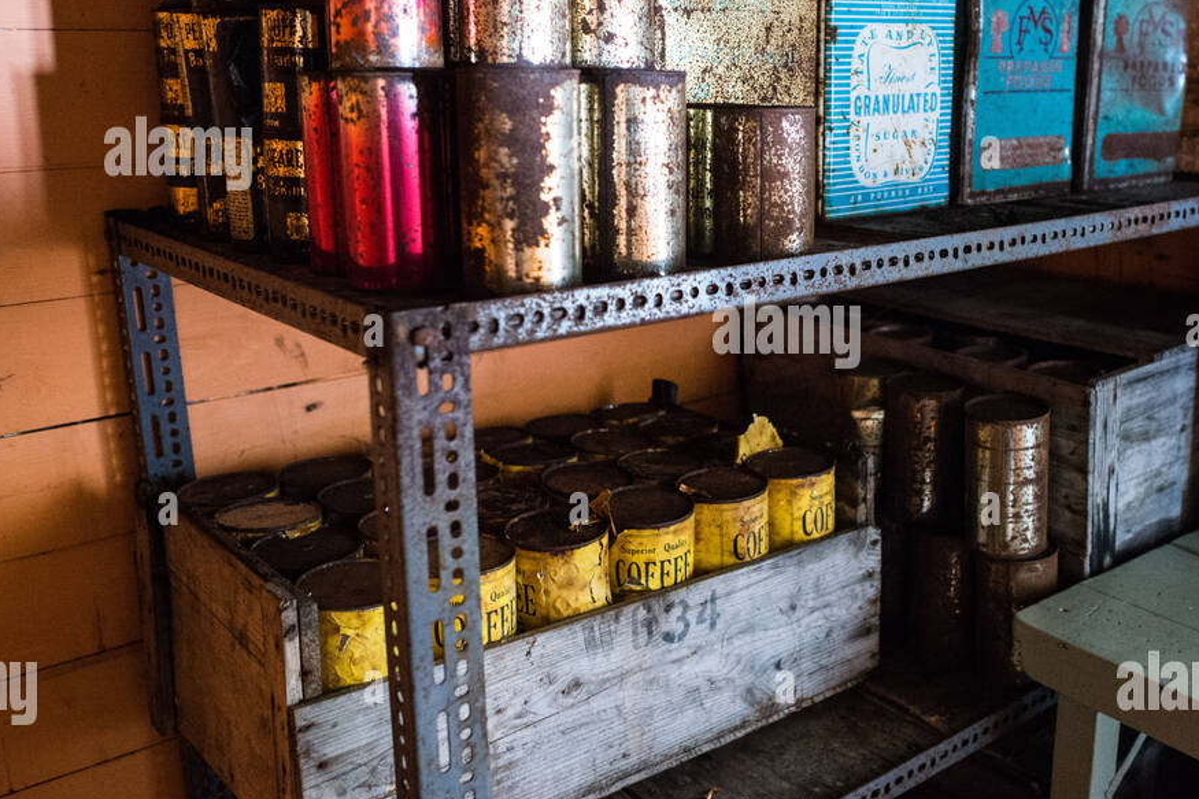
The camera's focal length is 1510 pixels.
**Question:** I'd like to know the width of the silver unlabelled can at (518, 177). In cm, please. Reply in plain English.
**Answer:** The silver unlabelled can at (518, 177) measures 6.8 cm across.

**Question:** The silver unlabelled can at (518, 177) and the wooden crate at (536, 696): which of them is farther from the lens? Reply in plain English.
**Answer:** Between the silver unlabelled can at (518, 177) and the wooden crate at (536, 696), the object deeper in the scene is the wooden crate.

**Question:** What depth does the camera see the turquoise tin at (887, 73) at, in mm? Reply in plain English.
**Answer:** The estimated depth of the turquoise tin at (887, 73) from the camera is 1221 mm.

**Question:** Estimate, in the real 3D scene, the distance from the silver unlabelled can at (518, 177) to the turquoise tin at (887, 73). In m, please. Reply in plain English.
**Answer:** The segment joining the silver unlabelled can at (518, 177) and the turquoise tin at (887, 73) has a length of 0.445 m.

